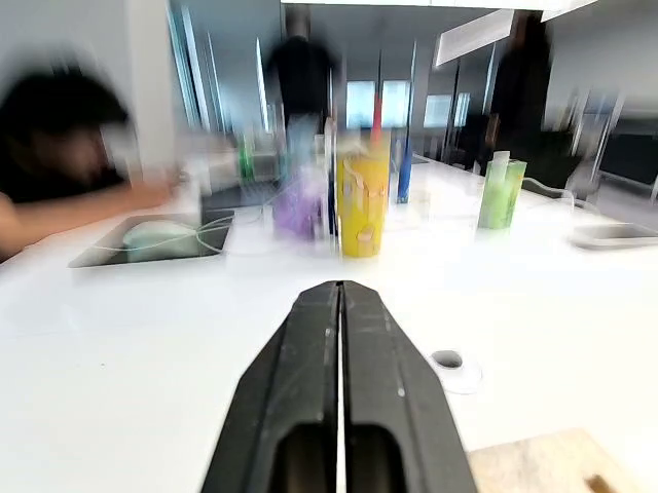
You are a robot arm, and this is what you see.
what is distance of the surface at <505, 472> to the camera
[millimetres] ~184 mm
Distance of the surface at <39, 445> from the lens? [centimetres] ~23.0 cm
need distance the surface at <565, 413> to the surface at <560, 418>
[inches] ~0.4 in
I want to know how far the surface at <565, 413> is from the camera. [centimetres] ~24.3 cm
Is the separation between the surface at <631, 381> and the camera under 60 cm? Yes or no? Yes
